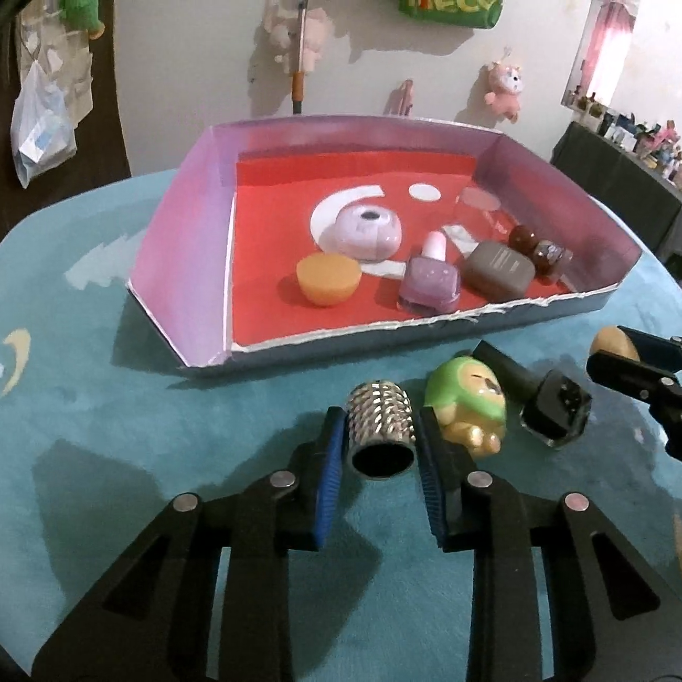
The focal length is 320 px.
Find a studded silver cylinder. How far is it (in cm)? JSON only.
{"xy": [382, 441], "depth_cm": 9.9}
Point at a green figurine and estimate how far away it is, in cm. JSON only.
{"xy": [464, 394], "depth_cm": 12.9}
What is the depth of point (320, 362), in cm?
16.6
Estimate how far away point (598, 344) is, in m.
0.154
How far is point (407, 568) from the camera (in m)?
0.110
